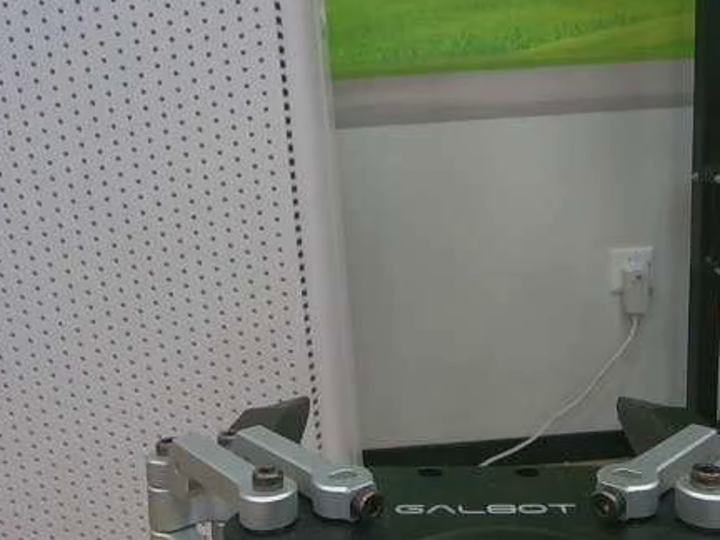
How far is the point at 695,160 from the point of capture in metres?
1.051

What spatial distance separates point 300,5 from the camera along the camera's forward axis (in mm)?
673

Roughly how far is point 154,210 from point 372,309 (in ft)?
2.057

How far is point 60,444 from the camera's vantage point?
0.766m

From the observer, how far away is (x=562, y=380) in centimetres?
127.7

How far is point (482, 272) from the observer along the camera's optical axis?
124.0 cm

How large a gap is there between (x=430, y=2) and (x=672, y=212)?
59.4cm

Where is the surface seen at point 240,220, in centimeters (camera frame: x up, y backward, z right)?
(5.1, -70.2, -12.2)

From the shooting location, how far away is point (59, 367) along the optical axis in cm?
74.6

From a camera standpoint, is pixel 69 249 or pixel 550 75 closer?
pixel 69 249

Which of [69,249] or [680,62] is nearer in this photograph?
[69,249]

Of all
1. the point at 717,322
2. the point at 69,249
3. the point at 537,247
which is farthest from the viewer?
the point at 537,247

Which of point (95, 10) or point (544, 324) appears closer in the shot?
point (95, 10)

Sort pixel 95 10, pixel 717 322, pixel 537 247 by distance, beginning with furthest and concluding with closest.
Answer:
pixel 537 247 > pixel 717 322 > pixel 95 10

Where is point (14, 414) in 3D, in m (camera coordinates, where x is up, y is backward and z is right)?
(-0.157, -0.761, -0.375)

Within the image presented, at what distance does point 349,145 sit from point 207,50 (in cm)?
54.5

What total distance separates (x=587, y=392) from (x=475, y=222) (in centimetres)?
41.4

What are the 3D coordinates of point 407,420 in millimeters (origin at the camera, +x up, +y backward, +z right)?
(-301, -1315, 97)

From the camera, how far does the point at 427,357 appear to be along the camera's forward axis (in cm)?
128.4

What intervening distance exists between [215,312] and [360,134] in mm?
576

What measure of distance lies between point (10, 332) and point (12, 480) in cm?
17.4

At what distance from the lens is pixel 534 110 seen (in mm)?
1168

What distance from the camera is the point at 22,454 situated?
77.1 centimetres
